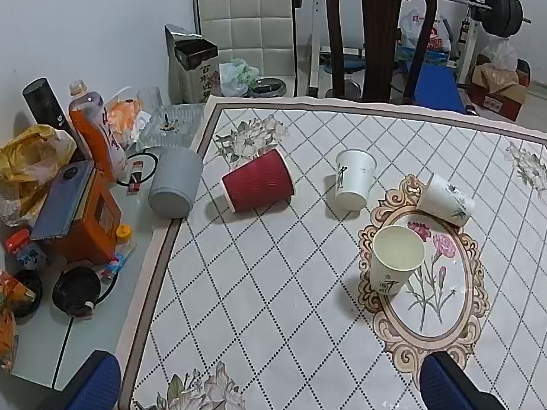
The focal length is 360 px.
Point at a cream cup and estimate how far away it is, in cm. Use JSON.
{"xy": [396, 258], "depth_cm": 46.1}
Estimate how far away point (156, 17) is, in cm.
98.9
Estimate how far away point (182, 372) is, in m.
0.476
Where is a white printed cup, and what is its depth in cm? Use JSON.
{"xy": [445, 199], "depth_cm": 55.1}
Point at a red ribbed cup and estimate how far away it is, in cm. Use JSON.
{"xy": [258, 190], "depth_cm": 58.5}
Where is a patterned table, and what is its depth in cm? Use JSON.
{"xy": [266, 331], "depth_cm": 50.5}
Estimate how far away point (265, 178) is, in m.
0.580
